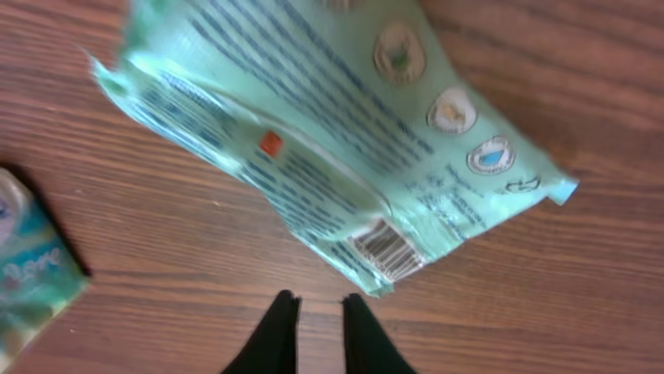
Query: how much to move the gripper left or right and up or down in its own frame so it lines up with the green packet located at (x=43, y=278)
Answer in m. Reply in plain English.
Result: The alignment correction needed for the green packet located at (x=43, y=278) in gripper coordinates is 0.125m to the left and 0.027m down.
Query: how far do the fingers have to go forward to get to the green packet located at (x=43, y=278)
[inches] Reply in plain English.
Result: Moving straight along its axis, the tool tip reaches the level of the green packet located at (x=43, y=278) after 1.7in.
